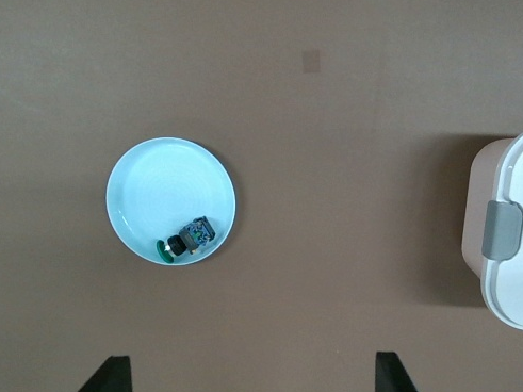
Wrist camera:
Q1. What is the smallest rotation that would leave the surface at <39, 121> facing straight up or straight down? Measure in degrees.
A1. 0

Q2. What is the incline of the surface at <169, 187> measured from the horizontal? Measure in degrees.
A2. 1

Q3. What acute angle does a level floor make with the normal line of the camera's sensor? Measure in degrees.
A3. 80

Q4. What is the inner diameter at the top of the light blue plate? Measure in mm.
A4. 173

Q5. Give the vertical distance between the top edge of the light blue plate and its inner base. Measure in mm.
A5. 14

